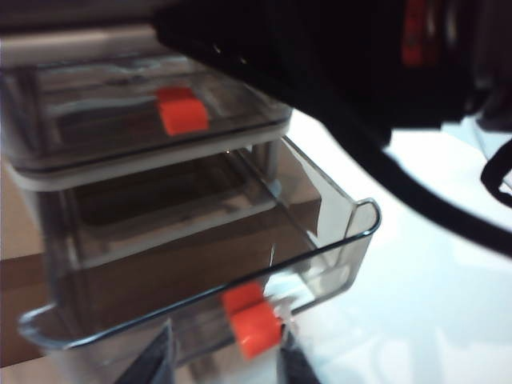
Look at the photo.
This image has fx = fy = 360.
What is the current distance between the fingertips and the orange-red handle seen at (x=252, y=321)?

It measures 3.9 centimeters.

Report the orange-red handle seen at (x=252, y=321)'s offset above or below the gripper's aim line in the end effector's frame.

It's 2.6 centimeters down in the gripper's frame.

